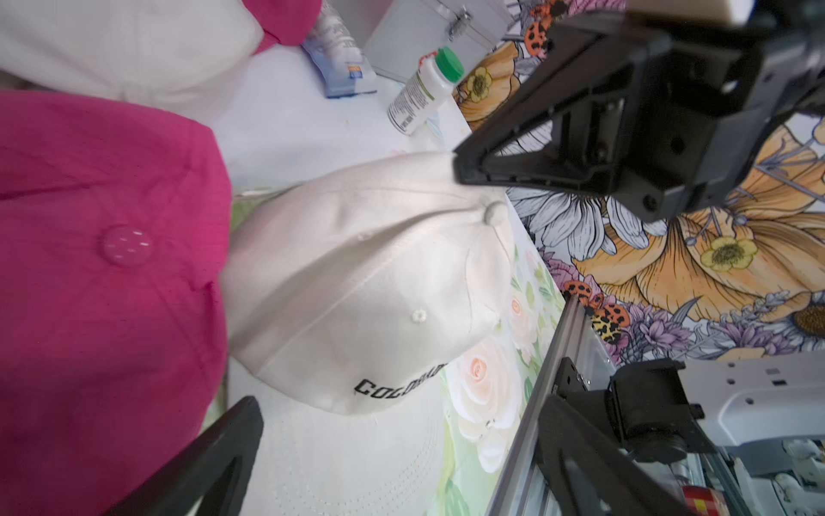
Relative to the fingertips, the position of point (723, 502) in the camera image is lower.
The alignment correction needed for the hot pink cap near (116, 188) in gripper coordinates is 12 centimeters to the left and 5 centimeters up.
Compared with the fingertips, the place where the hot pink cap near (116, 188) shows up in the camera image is higher.
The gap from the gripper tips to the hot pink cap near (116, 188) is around 15 centimeters.
